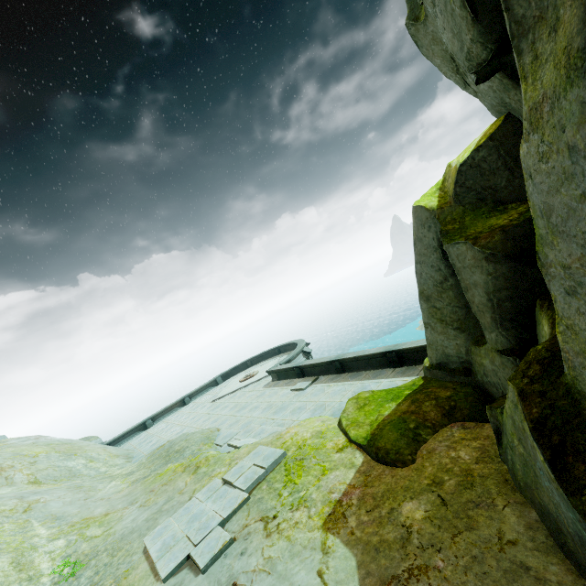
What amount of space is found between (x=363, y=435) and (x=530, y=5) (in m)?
8.50

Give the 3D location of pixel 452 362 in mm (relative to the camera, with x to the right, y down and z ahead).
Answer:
(4716, 2040, 8648)

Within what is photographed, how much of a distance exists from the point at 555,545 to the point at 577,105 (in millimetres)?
5158

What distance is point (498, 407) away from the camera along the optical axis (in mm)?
5430

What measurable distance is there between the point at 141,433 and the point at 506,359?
28.6 meters

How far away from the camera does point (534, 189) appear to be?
3.57 metres

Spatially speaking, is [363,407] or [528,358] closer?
[528,358]

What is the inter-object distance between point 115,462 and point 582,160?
24.2 m

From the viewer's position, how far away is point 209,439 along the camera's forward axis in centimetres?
1489

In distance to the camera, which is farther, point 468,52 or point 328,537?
point 328,537

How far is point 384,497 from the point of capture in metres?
5.84

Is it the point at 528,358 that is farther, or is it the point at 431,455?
the point at 431,455

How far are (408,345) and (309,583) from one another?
9576 millimetres

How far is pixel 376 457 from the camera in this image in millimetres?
6945

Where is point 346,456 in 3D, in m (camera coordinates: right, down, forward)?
(1.41, 4.29, 7.70)

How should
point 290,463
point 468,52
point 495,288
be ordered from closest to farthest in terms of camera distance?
point 468,52 → point 495,288 → point 290,463

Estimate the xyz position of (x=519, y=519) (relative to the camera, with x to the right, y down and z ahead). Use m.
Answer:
(3.32, 3.32, 4.29)

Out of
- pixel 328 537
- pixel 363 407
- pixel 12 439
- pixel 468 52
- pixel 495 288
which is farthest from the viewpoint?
pixel 12 439

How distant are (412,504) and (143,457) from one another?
1878 centimetres

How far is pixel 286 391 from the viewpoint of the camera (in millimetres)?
17812

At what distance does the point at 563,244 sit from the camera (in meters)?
3.31

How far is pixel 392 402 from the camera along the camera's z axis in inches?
341

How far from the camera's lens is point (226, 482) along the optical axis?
29.8 ft
